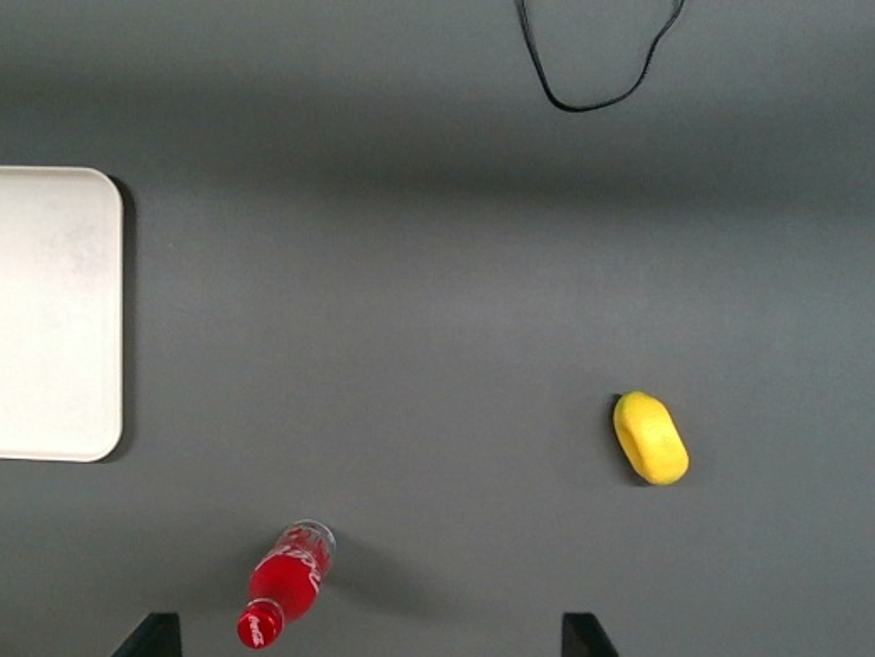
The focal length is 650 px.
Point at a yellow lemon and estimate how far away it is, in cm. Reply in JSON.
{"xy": [652, 437], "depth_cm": 54.0}
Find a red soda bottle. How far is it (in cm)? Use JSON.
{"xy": [281, 585], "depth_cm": 47.4}
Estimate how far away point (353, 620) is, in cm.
61.5
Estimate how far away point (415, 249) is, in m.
0.587
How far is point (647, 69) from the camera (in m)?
0.569
